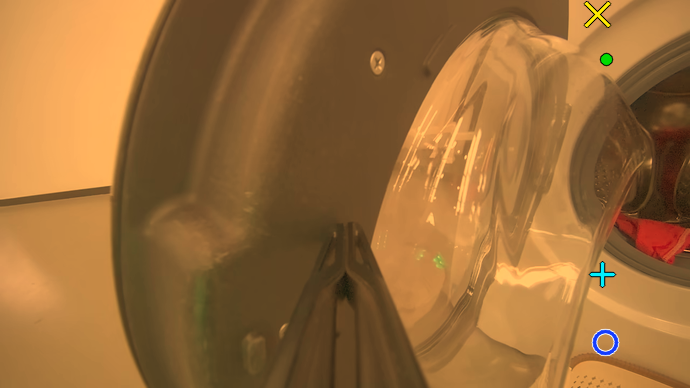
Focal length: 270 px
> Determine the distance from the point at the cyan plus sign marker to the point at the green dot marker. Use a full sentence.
The distance of the point at the cyan plus sign marker from the point at the green dot marker is about 0.321m.
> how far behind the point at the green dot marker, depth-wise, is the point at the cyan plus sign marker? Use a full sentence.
How much farther the point at the cyan plus sign marker is than the point at the green dot marker from the camera: 0.098m.
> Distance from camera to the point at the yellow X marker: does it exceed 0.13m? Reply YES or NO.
YES
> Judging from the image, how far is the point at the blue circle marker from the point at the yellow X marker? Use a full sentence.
The actual distance between the point at the blue circle marker and the point at the yellow X marker is close to 0.503m.
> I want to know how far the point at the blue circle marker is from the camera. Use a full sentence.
In camera coordinates, the point at the blue circle marker has a depth of 0.413m.
